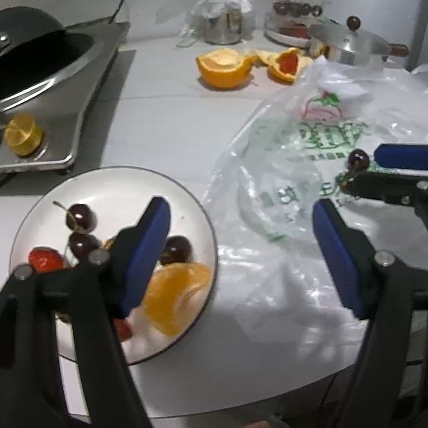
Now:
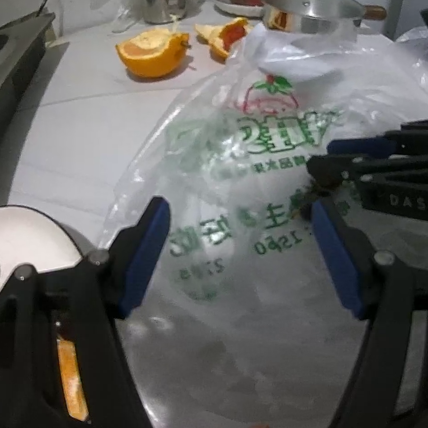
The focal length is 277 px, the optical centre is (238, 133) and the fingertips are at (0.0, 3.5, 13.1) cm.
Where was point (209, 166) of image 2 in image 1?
[279, 153]
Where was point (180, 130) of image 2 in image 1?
[261, 125]
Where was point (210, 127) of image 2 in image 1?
[281, 126]
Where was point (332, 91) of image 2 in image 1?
[365, 108]
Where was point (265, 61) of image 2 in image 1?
[323, 82]
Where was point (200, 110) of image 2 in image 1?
[278, 112]
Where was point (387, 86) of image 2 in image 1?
[404, 106]
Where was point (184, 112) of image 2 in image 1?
[266, 112]
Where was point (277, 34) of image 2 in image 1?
[333, 64]
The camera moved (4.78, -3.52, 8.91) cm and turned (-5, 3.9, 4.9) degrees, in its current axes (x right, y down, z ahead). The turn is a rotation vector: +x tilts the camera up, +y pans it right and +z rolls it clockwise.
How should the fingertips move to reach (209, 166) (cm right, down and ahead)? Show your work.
Same point in image 1: (279, 153)
Lens distortion: small
With the camera's turn undone = (279, 153) rotated by (5, -3.9, -4.9) degrees = (260, 126)
Shift in x = 260 - 209 = 51 px
Pixels from centre = 260 - 238 = 22 px
Depth = (focal length * move right - pixels from centre * move ahead) / shift = (277 * 4.78 - 22 * 8.91) / 51 = (1324.06 - 196.02) / 51 = 1128.04 / 51 = 22.1 cm
Right of the camera = (x - centre x) * depth / focal length = (209 - 238) * 22.1 / 277 = -2.3 cm
Down from the camera = (y - centre y) * depth / focal length = (166 - 133) * 22.1 / 277 = 2.6 cm
From the fingertips = (right, down, depth) - fingertips = (-2.3, 2.6, 22.1) - (0.0, 3.5, 13.1) = (-2.3, -0.9, 9.0) cm
If I closed now, would that point be between the fingertips? no
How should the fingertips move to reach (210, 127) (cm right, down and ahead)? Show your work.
Same point in image 1: (281, 126)
Lens distortion: small
With the camera's turn undone = (281, 126) rotated by (5, -3.9, -4.9) degrees = (260, 99)
Shift in x = 260 - 210 = 50 px
Pixels from centre = 260 - 238 = 22 px
Depth = (focal length * move right - pixels from centre * move ahead) / shift = (277 * 4.78 - 22 * 8.91) / 50 = (1324.06 - 196.02) / 50 = 1128.04 / 50 = 22.6 cm
Right of the camera = (x - centre x) * depth / focal length = (210 - 238) * 22.6 / 277 = -2.3 cm
Down from the camera = (y - centre y) * depth / focal length = (127 - 133) * 22.6 / 277 = -0.5 cm
From the fingertips = (right, down, depth) - fingertips = (-2.3, -0.5, 22.6) - (0.0, 3.5, 13.1) = (-2.3, -4.0, 9.5) cm
If I closed now, would that point be between the fingertips? no
